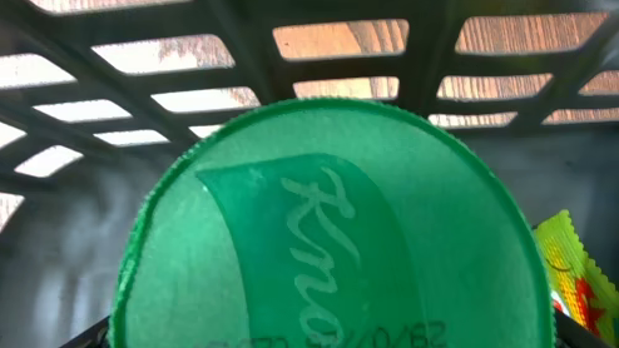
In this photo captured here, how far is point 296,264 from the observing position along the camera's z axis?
6.1cm

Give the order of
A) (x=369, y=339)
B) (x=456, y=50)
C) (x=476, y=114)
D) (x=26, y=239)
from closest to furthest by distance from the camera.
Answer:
(x=369, y=339)
(x=456, y=50)
(x=476, y=114)
(x=26, y=239)

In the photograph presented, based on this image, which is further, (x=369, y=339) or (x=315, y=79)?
(x=315, y=79)

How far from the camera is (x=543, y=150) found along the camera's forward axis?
134mm

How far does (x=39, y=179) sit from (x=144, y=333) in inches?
4.12

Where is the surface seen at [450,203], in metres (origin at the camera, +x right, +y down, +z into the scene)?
(0.022, 0.004, 0.061)

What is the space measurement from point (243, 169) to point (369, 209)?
0.020 metres

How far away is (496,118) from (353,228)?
7.6 cm

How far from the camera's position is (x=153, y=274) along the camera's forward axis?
63 millimetres

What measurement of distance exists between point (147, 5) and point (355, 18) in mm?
36

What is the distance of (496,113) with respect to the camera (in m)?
0.111

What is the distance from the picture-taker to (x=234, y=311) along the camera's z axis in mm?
61

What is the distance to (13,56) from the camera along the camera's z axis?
0.084 meters

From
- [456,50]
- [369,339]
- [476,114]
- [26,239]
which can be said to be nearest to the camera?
[369,339]

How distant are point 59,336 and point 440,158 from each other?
155mm

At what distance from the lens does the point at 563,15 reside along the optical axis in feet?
0.228

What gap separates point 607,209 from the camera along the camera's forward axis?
129 mm

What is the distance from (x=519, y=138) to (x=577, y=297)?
0.053 metres

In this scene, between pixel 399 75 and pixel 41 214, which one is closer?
pixel 399 75

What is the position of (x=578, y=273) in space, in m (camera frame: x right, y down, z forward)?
(0.085, 0.032, 0.123)

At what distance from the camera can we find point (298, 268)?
0.061 m

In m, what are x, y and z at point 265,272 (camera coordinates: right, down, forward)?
(-0.006, 0.015, 0.062)

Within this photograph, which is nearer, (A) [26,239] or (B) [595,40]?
(B) [595,40]
